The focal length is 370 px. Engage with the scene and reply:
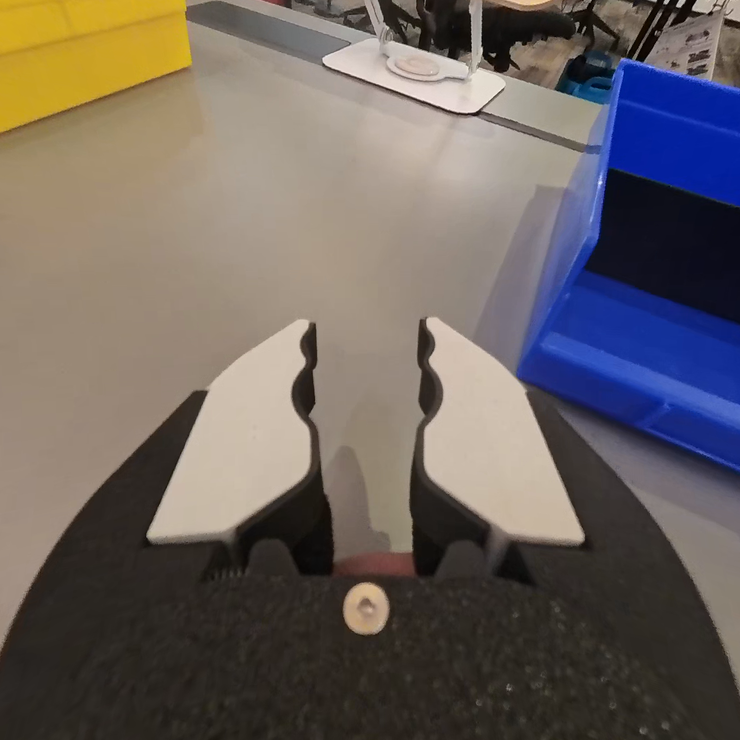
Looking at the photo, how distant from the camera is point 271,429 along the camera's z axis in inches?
3.24

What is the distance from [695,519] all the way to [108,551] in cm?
25.0

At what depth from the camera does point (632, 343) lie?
0.26m

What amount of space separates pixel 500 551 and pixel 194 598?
0.05 metres

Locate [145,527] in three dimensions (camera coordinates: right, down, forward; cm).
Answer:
(-3.8, 2.6, 6.4)

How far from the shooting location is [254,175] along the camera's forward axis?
1.043 feet

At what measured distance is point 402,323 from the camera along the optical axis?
0.801 feet

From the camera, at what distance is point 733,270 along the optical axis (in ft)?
0.81

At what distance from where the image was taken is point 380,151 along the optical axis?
0.37m

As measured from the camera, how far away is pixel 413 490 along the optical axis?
3.02 inches

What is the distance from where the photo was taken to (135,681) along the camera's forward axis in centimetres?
4.5

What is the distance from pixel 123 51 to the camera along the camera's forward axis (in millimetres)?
351

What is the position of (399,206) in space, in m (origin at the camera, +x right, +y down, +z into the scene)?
(0.026, -0.144, 0.318)

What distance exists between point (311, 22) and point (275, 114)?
34.0 centimetres

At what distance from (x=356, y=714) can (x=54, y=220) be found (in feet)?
1.12

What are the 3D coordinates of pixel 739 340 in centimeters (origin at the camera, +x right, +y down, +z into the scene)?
(26.5, -2.2, 26.6)

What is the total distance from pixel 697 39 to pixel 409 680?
2523mm

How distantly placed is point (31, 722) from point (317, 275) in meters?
0.24
